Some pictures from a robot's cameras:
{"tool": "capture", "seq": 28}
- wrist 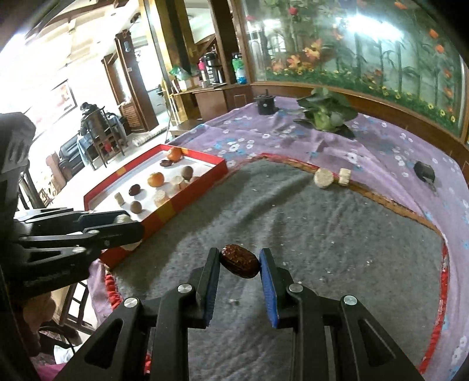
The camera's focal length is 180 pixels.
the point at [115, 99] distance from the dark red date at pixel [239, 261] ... 531.6 centimetres.
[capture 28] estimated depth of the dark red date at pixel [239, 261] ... 11.1 centimetres.
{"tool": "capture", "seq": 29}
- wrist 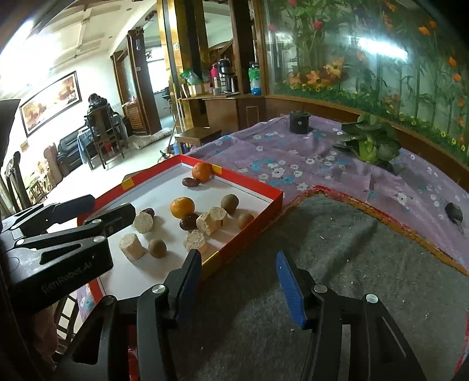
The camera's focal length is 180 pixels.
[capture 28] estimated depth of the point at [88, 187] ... 215.0 centimetres.
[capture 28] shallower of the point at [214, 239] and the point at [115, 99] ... The point at [214, 239].
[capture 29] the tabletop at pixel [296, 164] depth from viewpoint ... 35.0 centimetres.
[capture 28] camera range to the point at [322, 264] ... 17.7 centimetres.
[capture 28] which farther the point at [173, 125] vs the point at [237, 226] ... The point at [173, 125].
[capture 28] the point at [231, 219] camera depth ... 24.4 centimetres.
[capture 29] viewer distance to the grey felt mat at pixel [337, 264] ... 17.5 centimetres.
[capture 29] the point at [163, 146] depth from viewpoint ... 259.4 centimetres.
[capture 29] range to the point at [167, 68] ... 167.7 centimetres.
